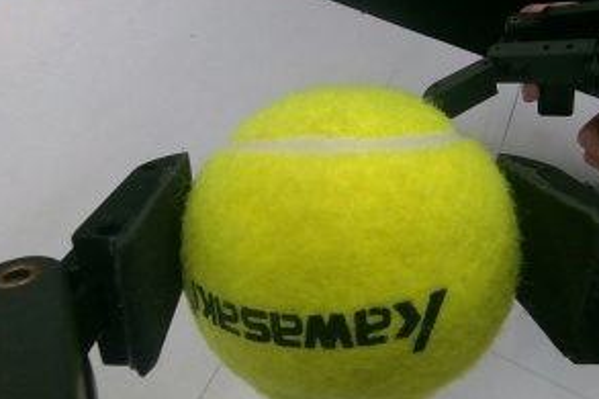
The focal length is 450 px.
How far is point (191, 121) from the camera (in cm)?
28.8
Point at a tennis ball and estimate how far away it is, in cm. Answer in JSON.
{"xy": [350, 254], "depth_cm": 7.1}
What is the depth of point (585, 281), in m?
0.078
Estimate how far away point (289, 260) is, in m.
0.073
